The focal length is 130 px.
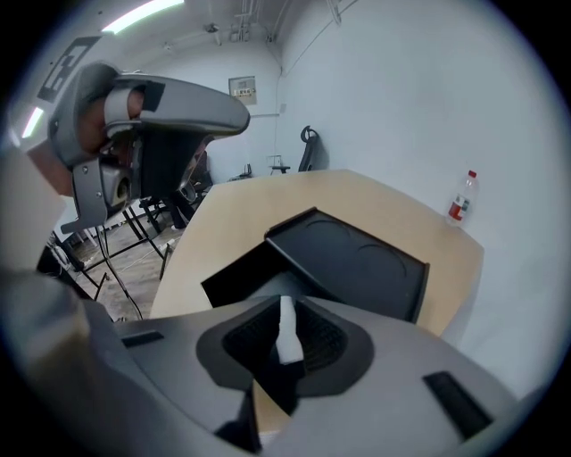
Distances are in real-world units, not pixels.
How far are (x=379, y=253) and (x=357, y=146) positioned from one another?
0.947m

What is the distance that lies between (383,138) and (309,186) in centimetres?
54.3

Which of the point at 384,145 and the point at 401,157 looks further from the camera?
the point at 384,145

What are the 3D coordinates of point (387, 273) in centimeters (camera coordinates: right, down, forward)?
(14.4, 6.4, 15.9)

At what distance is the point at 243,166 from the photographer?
8.050 feet

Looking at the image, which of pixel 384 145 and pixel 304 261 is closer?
pixel 304 261

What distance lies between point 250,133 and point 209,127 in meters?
2.707

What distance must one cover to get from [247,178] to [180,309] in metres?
2.554

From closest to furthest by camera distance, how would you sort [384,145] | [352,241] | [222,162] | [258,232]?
1. [352,241]
2. [258,232]
3. [384,145]
4. [222,162]

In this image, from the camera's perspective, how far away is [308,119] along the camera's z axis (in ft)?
4.281

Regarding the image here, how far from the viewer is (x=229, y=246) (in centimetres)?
32.8

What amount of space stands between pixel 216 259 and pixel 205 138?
0.866 feet

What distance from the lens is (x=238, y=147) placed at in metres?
2.239

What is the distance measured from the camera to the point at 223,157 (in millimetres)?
2282

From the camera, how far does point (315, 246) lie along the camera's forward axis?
0.703ft

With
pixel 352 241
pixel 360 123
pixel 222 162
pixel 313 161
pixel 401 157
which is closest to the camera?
pixel 352 241

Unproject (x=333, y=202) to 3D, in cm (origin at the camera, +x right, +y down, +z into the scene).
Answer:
(18.0, -10.3, 49.7)

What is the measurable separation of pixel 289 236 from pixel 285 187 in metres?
0.470

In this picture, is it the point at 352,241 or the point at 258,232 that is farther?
the point at 258,232

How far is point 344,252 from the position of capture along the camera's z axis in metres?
0.200

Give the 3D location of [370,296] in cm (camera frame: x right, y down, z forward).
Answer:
(10.4, 8.4, 13.9)

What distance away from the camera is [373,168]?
28.99 inches

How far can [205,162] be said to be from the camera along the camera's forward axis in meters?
2.157
